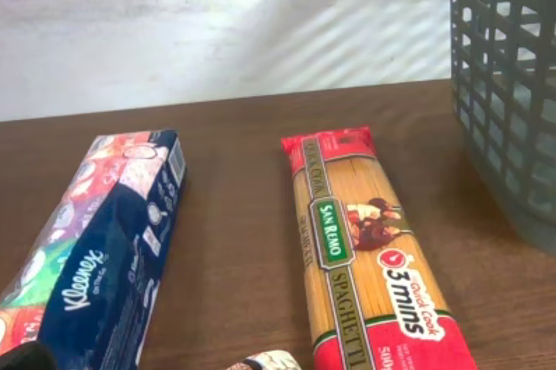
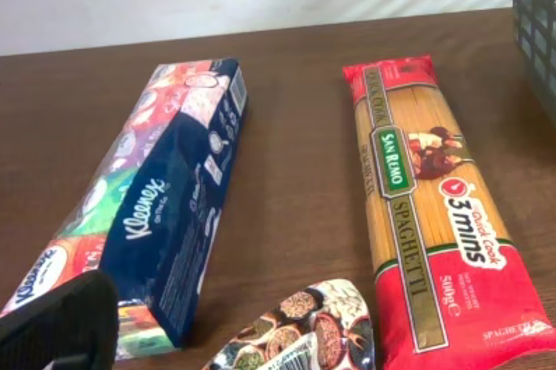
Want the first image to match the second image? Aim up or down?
down

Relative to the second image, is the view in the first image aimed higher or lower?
higher

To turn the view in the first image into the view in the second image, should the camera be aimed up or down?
down

